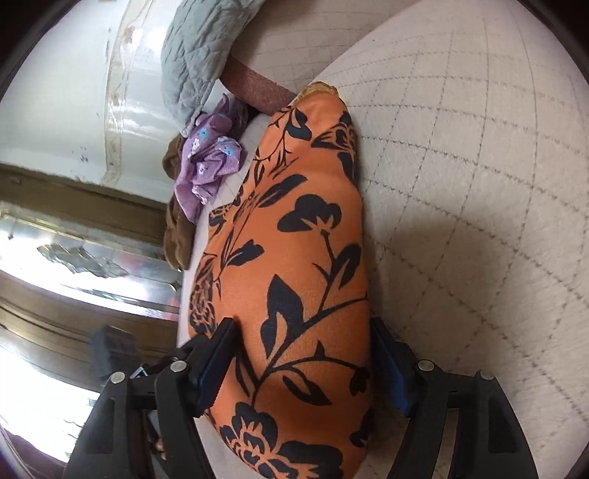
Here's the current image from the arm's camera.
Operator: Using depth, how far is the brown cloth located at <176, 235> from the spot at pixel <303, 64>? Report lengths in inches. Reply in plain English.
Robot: A string stretched from the brown cloth located at <176, 235> to the spot at pixel <303, 64> would measure 21.7in.
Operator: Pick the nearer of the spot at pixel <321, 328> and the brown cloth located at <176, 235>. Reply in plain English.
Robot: Of the spot at pixel <321, 328> and the brown cloth located at <176, 235>, the lower depth value goes to the spot at pixel <321, 328>.
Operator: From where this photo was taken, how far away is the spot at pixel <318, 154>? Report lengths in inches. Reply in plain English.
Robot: Relative to the camera, the spot at pixel <318, 154> sits at a depth of 4.8in.
